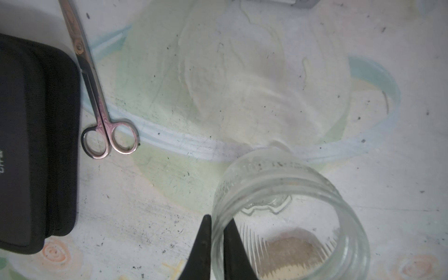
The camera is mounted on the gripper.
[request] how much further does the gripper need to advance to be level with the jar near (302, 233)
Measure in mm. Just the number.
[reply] 36
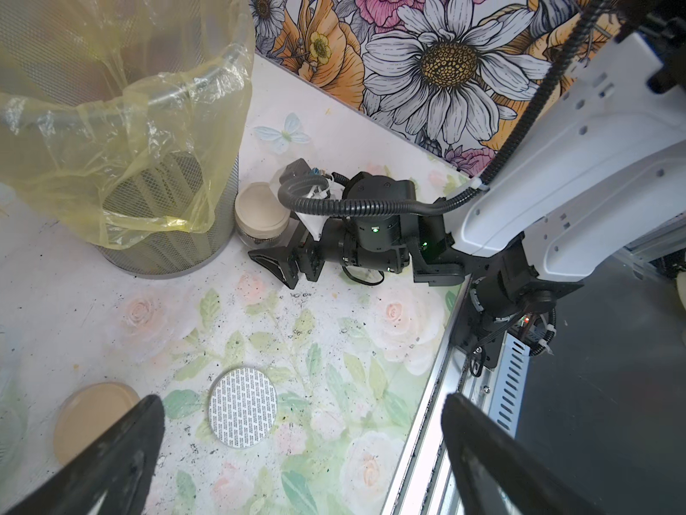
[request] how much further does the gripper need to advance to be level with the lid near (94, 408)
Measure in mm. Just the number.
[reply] 149
